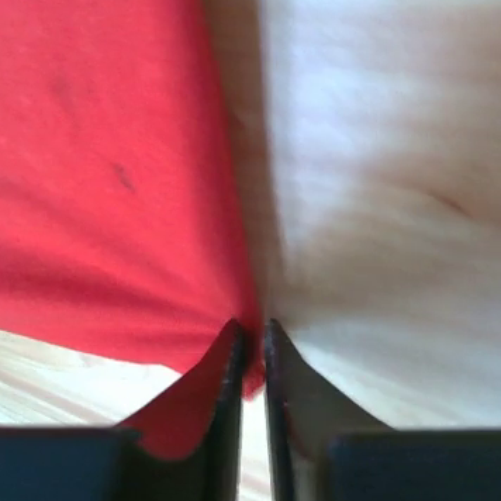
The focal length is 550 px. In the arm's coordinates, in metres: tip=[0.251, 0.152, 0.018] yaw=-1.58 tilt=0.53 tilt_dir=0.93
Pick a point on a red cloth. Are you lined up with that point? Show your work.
Red cloth: pixel (21, 158)
Spot straight below the gripper: (261, 326)
Error right in the picture ≈ -0.073 m
Error up in the picture ≈ 0.039 m
Picture right, in the arm's axes = (cos(yaw), sin(yaw)) = (cos(-1.58), sin(-1.58)) = (-0.009, -1.000)
Picture up, in the arm's axes = (-sin(yaw), cos(yaw)) = (1.000, -0.009)
Move = error right × picture right + error up × picture up = -0.073 × (-0.009, -1.000) + 0.039 × (1.000, -0.009) = (0.040, 0.073) m
New position = tip + move = (0.251, 0.152) + (0.040, 0.073) = (0.291, 0.225) m
Distance to move = √(0.040² + 0.073²) = 0.083 m
Lined up (within 0.02 m)? 0.083 ≥ 0.02, so no
